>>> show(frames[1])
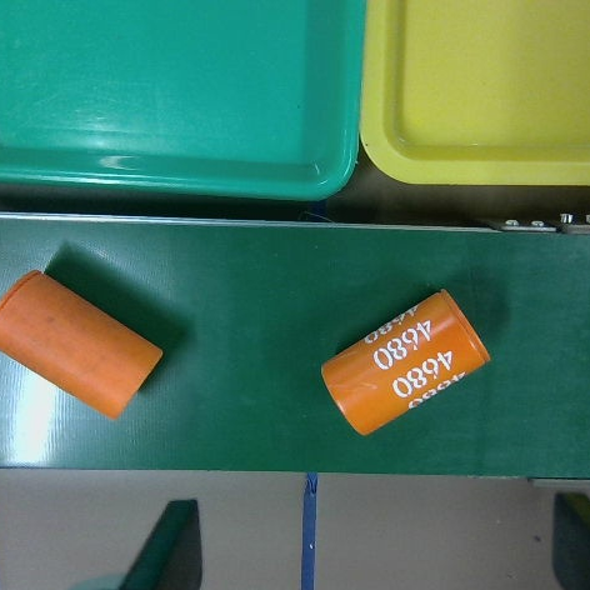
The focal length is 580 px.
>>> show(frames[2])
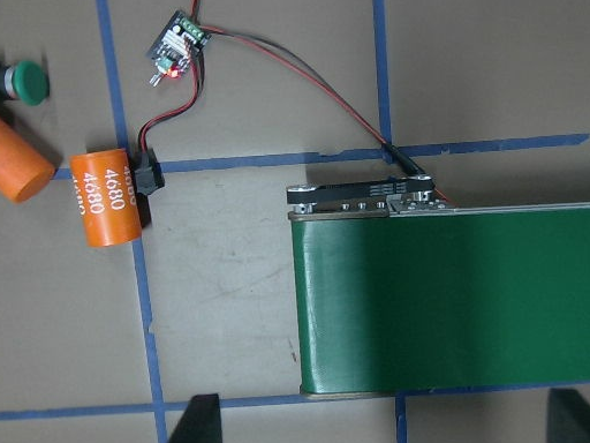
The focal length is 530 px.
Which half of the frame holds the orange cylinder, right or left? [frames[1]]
left
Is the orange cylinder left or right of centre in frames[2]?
left
